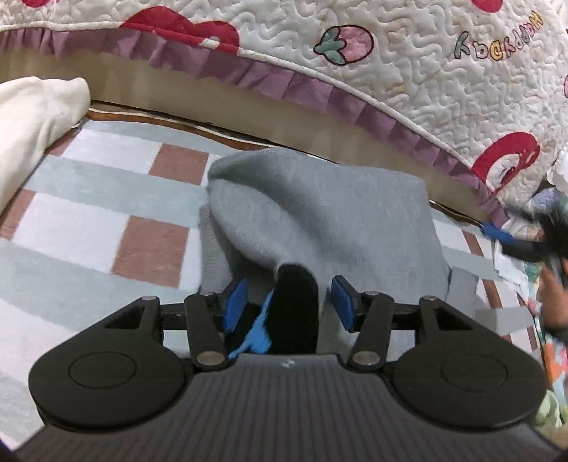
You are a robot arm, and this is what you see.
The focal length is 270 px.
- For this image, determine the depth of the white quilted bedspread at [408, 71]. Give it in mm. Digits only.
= 314
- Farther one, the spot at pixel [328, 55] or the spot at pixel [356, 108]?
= spot at pixel [356, 108]
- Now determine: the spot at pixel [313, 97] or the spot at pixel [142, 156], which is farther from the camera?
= spot at pixel [313, 97]
